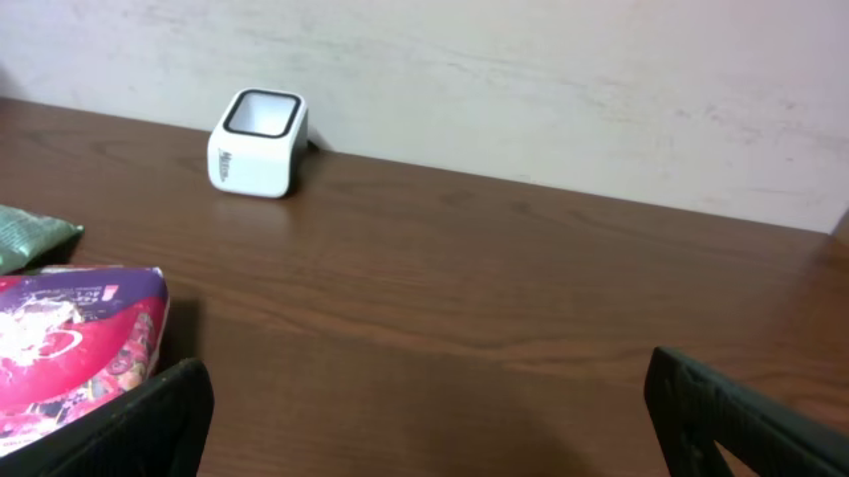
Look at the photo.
required lateral move for the pale green packet:
left
distance camera to the pale green packet (inches):
12.7
